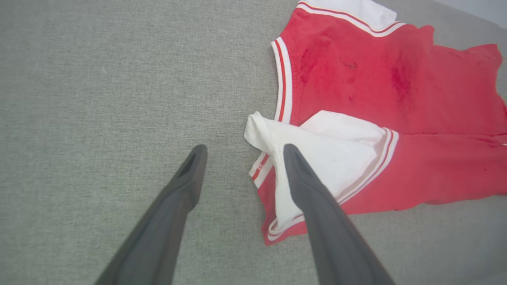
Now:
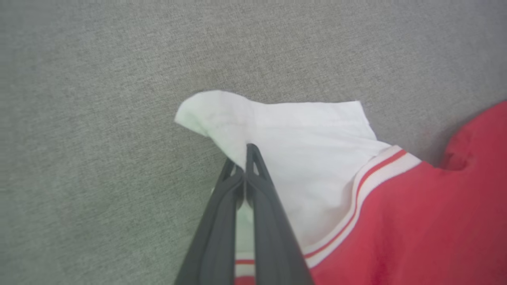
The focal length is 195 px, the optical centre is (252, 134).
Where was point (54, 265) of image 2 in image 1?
[190, 35]
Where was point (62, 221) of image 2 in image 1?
[202, 19]
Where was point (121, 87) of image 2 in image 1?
out of view
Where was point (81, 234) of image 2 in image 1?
[210, 28]
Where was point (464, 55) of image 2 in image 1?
[443, 43]
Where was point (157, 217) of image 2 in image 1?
[250, 36]
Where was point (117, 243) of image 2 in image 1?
[226, 38]
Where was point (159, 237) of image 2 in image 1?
[249, 44]
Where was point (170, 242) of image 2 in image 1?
[254, 48]
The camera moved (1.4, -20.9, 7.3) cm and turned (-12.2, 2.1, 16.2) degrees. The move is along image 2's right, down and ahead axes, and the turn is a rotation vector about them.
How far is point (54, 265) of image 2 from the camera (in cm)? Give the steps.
Same point in image 1: (190, 35)
Lens distortion: too large to triangulate
Estimated depth ≈ 11.2 cm
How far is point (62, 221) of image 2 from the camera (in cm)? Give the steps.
Same point in image 1: (202, 19)
Lens distortion: too large to triangulate
Estimated depth ≈ 11.7 cm
